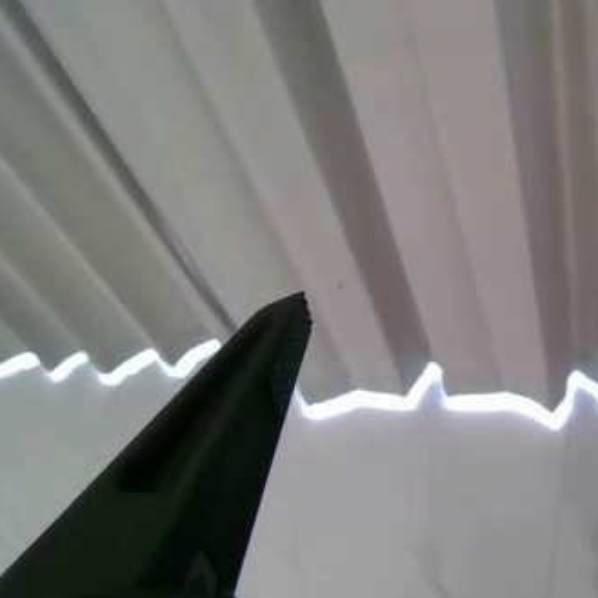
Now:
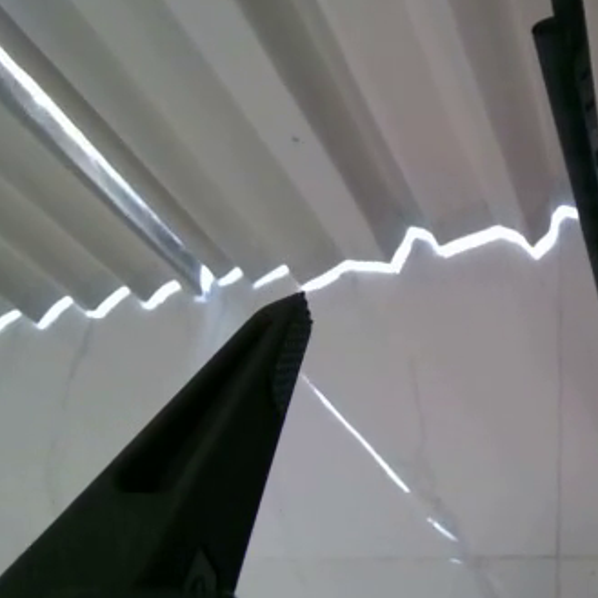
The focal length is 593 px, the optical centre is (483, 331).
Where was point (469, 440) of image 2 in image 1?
[460, 572]
